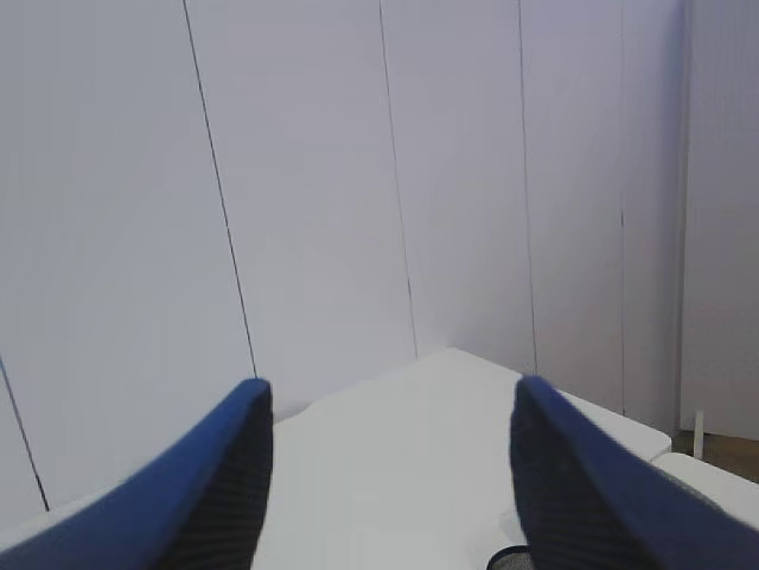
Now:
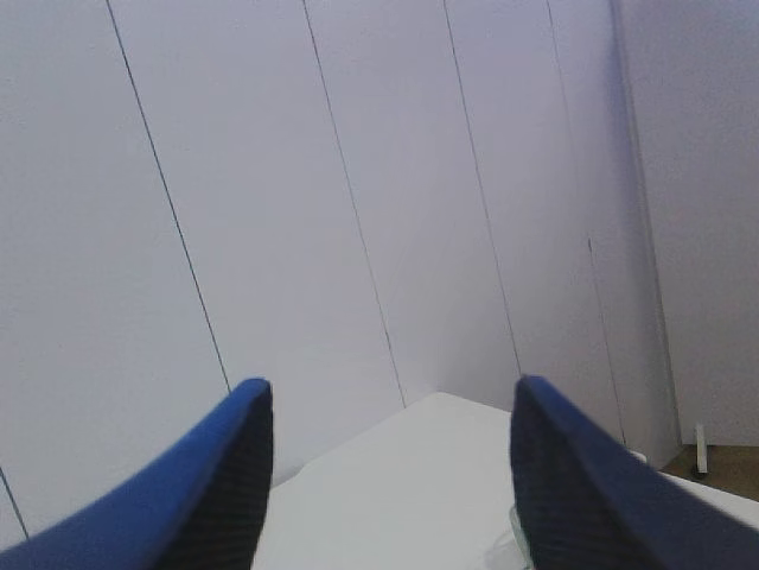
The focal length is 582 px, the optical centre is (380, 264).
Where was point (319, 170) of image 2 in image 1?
[362, 100]
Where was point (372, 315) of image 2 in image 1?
[397, 261]
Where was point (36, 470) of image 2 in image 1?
[41, 378]
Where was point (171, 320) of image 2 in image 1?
[193, 239]
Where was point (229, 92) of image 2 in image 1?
out of view
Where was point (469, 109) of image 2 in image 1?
[523, 56]
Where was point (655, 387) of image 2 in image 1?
[661, 369]
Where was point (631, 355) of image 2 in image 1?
[644, 335]
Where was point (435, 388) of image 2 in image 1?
[450, 344]
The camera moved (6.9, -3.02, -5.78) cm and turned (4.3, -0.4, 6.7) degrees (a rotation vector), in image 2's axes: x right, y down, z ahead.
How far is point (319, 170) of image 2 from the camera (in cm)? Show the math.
Same point in image 1: (362, 100)
Lens distortion: small
Corrected for the turn = (362, 100) rotated by (-4.3, 0.4, -6.7) degrees = (350, 149)
Shift in x = 350 - 319 = 31 px
Pixels from centre = 350 - 380 = -30 px
Depth = (focal length · move right - pixels from centre · move ahead) / shift = (582 · 6.9 - (-30) · (-5.78)) / 31 = (4015.8 - 173.4) / 31 = 3842.4 / 31 = 123.9 cm
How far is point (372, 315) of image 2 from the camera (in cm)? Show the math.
Same point in image 1: (397, 261)
Lens distortion: small
Corrected for the turn = (397, 261) rotated by (-4.3, 0.4, -6.7) degrees = (403, 302)
Shift in x = 403 - 372 = 31 px
Pixels from centre = 403 - 380 = 23 px
Depth = (focal length · move right - pixels from centre · move ahead) / shift = (582 · 6.9 - 23 · (-5.78)) / 31 = (4015.8 - (-132.94)) / 31 = 4148.74 / 31 = 133.8 cm
